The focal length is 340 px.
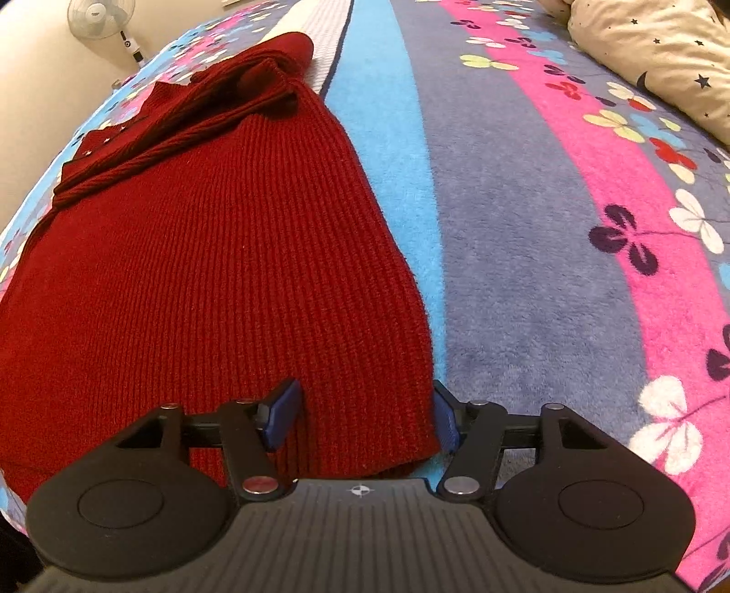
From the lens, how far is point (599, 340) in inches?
6.12

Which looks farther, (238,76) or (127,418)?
(238,76)

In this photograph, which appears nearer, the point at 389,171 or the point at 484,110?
the point at 389,171

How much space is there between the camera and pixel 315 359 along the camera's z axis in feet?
0.50

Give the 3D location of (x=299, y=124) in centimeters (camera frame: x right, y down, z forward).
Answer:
(-5.4, -16.1, 27.1)

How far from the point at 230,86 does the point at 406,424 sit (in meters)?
0.36

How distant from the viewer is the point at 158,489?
5.0 cm

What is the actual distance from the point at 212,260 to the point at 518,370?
0.20 meters

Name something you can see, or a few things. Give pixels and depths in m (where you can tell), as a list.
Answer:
- fleece blanket (524, 273): 0.183 m
- dark red rib-knit sweater (219, 255): 0.211 m
- white standing fan (103, 18)

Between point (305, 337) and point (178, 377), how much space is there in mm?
74

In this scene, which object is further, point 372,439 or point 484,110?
point 484,110

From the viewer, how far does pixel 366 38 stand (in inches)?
17.43

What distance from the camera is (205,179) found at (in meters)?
0.26

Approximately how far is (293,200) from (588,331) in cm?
20.2

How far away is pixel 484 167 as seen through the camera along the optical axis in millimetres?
232

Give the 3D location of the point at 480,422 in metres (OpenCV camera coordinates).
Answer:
(0.031, 0.030, 0.082)

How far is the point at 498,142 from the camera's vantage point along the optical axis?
24.8 cm

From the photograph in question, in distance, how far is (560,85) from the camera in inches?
12.08
